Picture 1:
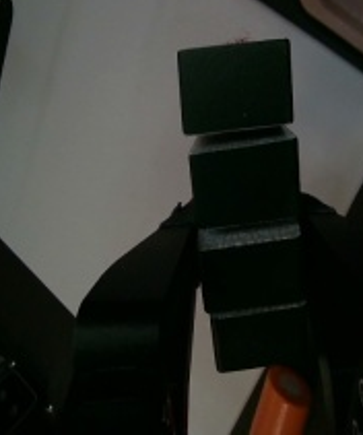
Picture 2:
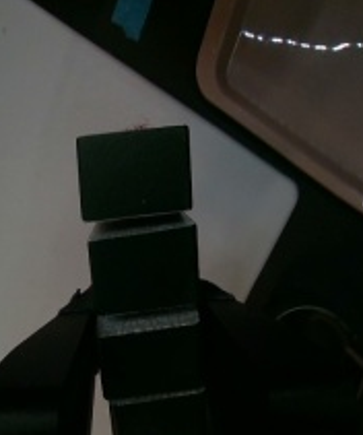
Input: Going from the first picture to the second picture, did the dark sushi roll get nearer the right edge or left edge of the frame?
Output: Left edge
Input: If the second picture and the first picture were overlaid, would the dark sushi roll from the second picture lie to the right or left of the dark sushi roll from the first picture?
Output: Left
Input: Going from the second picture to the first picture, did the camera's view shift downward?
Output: Yes
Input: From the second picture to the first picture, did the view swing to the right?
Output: No
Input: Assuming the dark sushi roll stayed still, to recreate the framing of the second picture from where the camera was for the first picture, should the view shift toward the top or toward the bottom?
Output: Toward the top
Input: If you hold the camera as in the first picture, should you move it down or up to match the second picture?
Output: Up
